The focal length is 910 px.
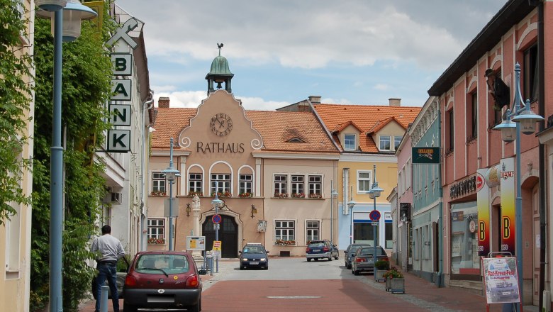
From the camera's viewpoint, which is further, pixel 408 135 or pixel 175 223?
pixel 175 223

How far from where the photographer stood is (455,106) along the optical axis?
3142 cm

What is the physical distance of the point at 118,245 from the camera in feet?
61.7

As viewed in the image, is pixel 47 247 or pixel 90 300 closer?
pixel 47 247

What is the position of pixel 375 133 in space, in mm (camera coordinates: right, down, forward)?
(8252, -1863, 75562)

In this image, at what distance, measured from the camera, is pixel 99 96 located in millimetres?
18734

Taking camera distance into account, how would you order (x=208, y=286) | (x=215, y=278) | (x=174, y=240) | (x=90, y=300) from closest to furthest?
(x=90, y=300) → (x=208, y=286) → (x=215, y=278) → (x=174, y=240)

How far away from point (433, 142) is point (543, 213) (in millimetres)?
16483

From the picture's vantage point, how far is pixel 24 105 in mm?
11453

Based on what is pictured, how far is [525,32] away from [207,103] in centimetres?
4962

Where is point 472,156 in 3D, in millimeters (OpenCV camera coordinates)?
(6183, 11, 28562)

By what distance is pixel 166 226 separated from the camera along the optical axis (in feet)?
221

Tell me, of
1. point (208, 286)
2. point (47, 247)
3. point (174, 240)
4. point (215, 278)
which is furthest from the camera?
point (174, 240)

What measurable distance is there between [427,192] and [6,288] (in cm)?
2684

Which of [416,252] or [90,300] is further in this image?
[416,252]

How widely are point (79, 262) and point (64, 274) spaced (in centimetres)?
38

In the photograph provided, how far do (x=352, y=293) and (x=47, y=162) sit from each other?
14.3 meters

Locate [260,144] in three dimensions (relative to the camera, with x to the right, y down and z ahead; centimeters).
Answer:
(-125, -92, 7100)

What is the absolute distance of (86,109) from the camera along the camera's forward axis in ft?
60.2

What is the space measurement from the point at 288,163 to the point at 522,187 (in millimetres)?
48822

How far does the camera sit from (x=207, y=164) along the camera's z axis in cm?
6975

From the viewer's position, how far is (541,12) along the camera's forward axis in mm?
20578

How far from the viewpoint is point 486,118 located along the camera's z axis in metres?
26.4
